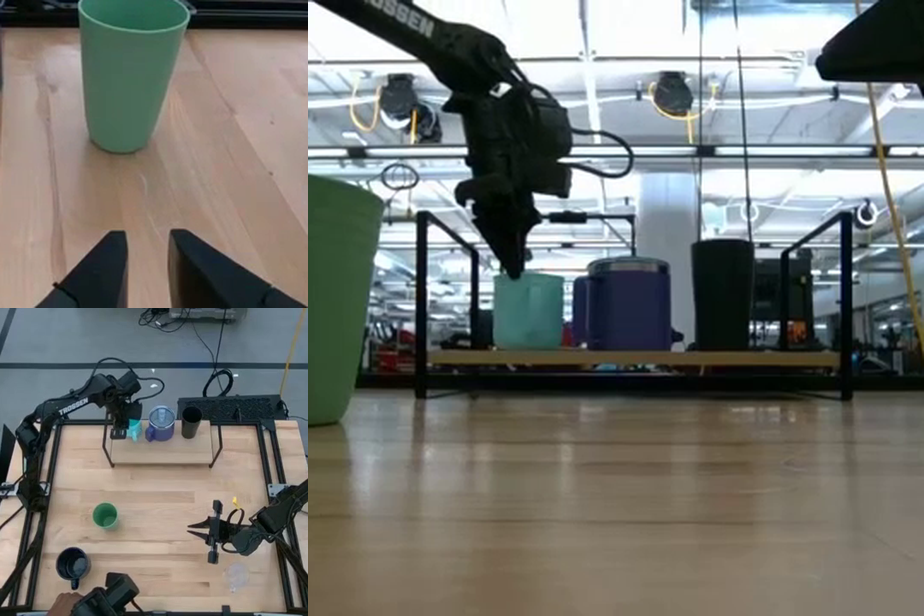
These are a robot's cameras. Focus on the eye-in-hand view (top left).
The camera is separated from the green cup at column 131, row 68 by 0.338 m.
When point column 50, row 24 and point column 159, row 80 are compared by camera distance, the farther is point column 50, row 24.
Looking through the camera, point column 204, row 112 is about 0.477 m away.
Point column 265, row 138 sits 0.454 m from the camera.
Relative to the camera, point column 222, row 20 sits at a depth of 0.647 m.
Point column 112, row 306 lies at roughly 0.066 m from the camera.
Point column 307, row 303 sits 0.309 m from the camera.
The distance of the green cup at column 131, row 68 from point column 112, row 306 is about 0.286 m.
